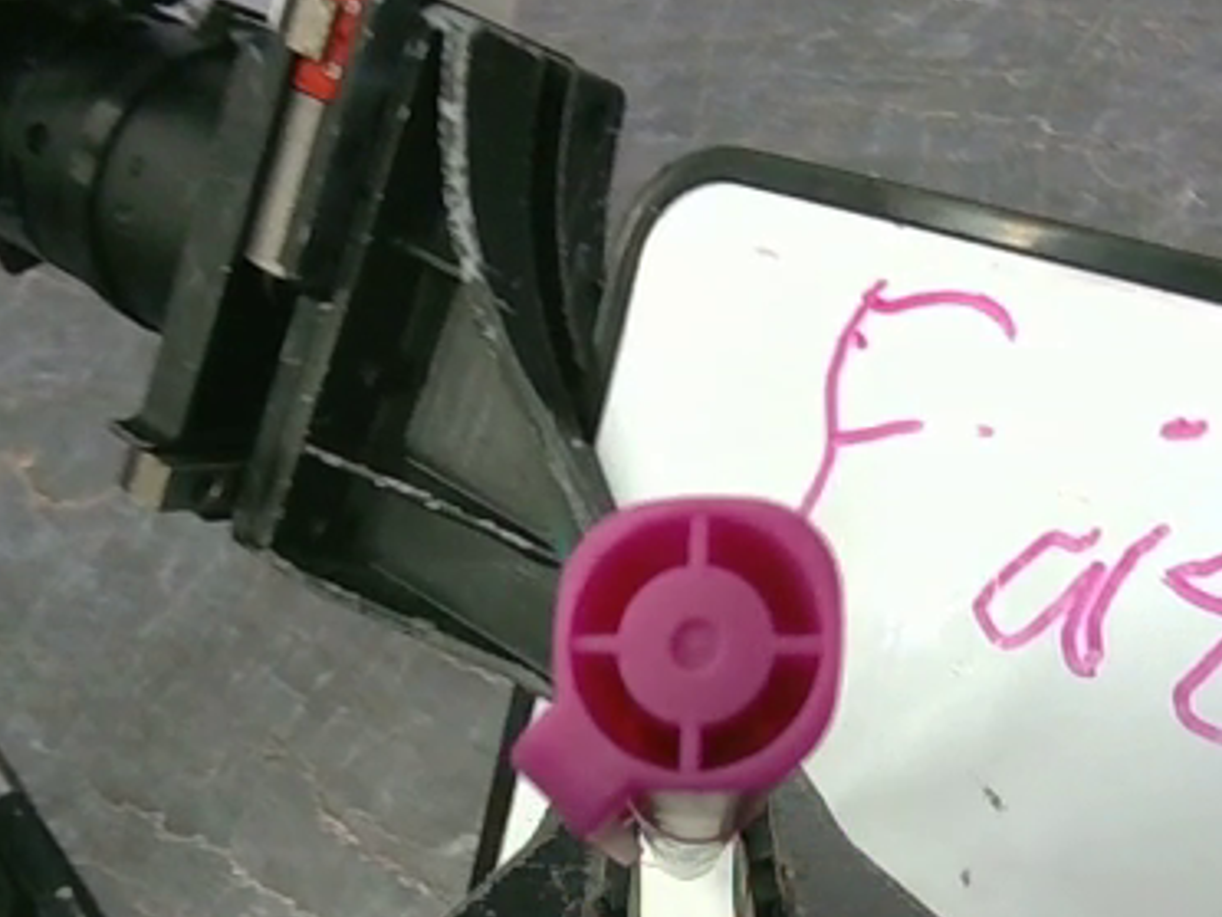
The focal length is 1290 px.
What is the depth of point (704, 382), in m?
0.213
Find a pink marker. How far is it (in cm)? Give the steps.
Position in the image: (698, 603)
Edge pixels: (552, 638), (830, 718)
Apparent span = √((830 - 552)² + (718 - 638)²) = 289 px
True span ≈ 1.7 cm
Depth = focal length · true span / apparent span = 1290 · 1.7 / 289 = 7.6 cm
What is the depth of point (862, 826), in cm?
20.6
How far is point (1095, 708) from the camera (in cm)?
18.3
